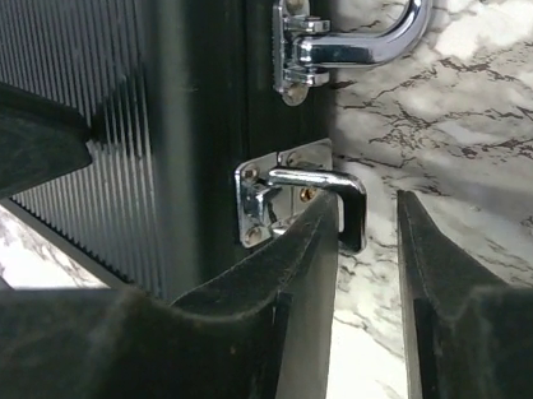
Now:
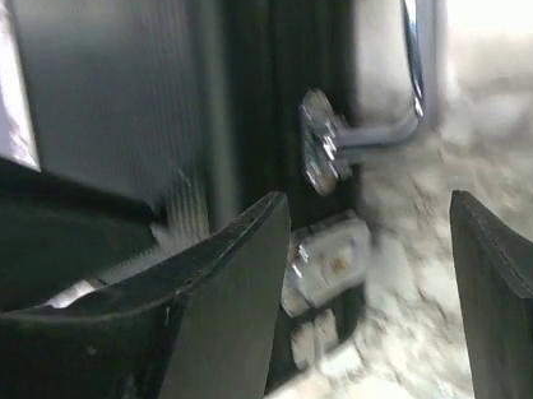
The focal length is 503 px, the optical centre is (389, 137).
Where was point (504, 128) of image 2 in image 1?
[515, 39]
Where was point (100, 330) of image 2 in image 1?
on the gripper
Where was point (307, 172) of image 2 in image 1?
[278, 84]
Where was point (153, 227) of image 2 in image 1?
[90, 144]
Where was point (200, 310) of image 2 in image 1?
on the gripper
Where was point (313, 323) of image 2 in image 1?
hidden
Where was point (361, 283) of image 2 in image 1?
hidden
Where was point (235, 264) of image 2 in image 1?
on the gripper
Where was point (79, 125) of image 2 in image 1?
out of view
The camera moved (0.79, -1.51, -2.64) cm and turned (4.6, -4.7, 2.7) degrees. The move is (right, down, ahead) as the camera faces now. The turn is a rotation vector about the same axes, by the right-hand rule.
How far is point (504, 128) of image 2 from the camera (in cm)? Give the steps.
Match in image 1: (515, 39)
Lens distortion: small
Without the rotation = (515, 39) rotated by (-4.6, 4.7, -2.7) degrees = (554, 72)
Shift in y = 72 - 128 = -56 px
Pixels from centre = 72 - 137 = -65 px
Depth = (focal length * move down - pixels from centre * move ahead) / shift = (503 * (-1.51) - (-65) * (-2.64)) / (-56) = (-759.53 - 171.6) / (-56) = -931.13 / (-56) = 16.6 cm
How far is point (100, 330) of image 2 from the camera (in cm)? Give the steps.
Match in image 1: it moves with the camera, so can't triangulate
Depth by eye: about 5.2 cm
